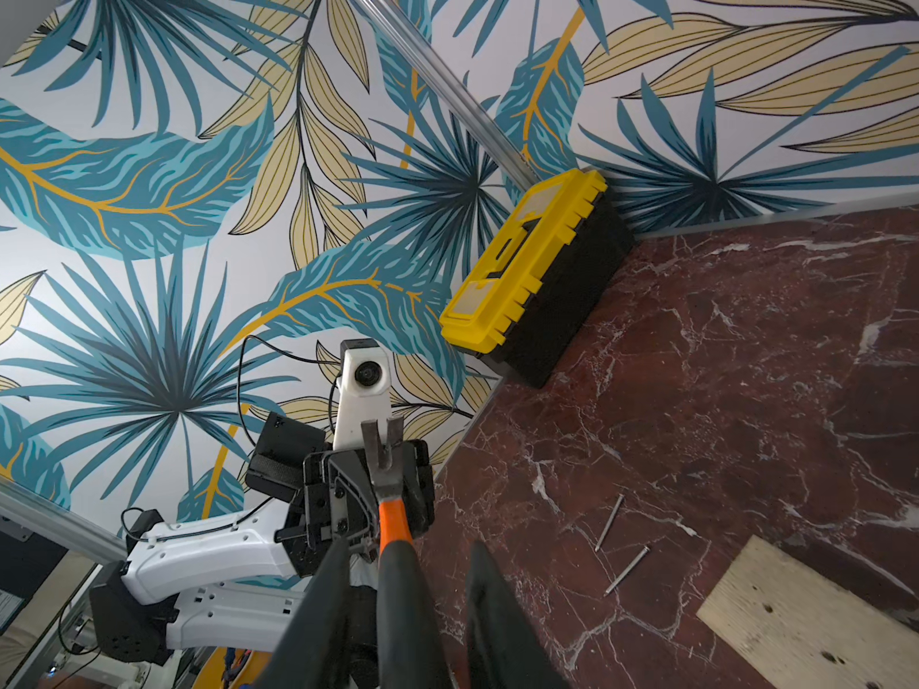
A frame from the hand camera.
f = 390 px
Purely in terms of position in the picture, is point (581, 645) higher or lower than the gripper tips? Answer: lower
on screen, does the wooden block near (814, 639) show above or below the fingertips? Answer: below
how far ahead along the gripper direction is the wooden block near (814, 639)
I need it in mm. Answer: 92mm
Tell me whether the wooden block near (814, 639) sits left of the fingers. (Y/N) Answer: N
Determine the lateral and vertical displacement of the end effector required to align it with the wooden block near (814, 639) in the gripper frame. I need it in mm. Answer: 281mm right and 204mm down
